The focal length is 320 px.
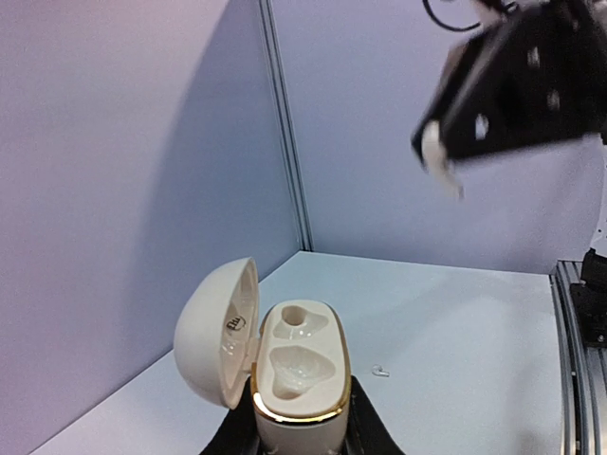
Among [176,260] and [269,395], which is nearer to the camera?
[269,395]

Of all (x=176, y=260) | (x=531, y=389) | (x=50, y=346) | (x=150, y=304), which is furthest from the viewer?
(x=176, y=260)

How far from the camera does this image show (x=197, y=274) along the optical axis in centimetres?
67.0

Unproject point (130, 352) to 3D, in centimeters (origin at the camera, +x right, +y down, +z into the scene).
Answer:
(-32.5, 24.6, 52.3)

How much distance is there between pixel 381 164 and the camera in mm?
797

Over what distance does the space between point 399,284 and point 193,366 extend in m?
0.690

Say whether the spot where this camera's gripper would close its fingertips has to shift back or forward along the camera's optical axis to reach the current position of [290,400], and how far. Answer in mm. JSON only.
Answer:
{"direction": "back", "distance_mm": 30}

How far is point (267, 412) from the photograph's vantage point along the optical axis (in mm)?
60

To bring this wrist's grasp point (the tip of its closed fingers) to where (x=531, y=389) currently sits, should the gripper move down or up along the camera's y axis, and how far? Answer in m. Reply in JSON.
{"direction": "down", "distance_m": 0.195}

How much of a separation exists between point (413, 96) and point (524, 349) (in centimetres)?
58.5

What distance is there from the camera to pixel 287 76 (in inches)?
33.20

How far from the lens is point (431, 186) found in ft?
2.448

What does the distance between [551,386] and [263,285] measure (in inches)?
26.42

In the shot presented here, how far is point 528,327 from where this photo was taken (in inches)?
18.40

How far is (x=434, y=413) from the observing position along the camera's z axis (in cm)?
37.1

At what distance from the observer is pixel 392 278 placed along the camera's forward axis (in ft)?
2.424

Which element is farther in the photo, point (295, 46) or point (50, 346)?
point (295, 46)

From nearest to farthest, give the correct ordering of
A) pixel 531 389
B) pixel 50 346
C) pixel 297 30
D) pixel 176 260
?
pixel 531 389 → pixel 50 346 → pixel 176 260 → pixel 297 30

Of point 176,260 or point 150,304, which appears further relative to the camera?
point 176,260

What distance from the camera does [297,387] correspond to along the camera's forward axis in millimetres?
67

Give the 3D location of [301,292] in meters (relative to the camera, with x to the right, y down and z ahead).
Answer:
(0.001, 0.163, 0.749)

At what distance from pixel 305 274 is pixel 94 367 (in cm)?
55.1

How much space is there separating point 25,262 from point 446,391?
0.665 m

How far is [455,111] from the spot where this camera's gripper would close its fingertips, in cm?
11.5

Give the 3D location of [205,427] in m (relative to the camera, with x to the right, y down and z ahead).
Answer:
(-0.145, 0.312, 0.408)

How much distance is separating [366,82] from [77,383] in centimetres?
89.7

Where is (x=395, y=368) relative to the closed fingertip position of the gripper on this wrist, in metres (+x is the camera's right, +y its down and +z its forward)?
(0.155, 0.184, 0.381)
